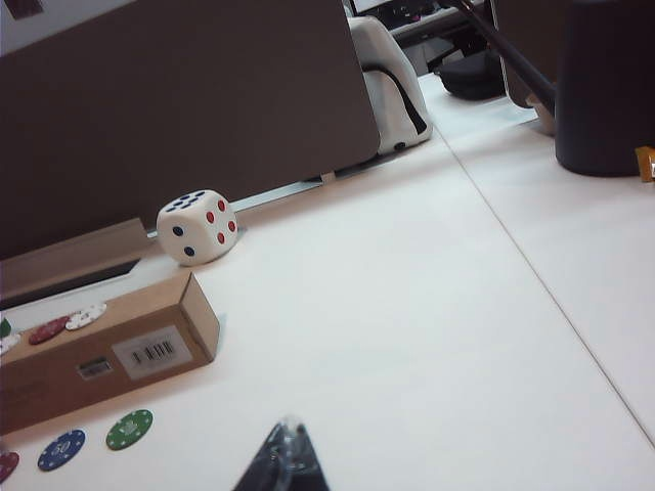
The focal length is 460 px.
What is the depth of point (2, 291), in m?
0.825
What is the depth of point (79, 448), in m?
0.377
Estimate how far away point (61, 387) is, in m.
0.419
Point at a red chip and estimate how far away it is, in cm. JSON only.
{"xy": [46, 331], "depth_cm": 43.4}
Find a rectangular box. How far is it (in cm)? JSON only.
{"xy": [156, 332], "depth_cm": 40.8}
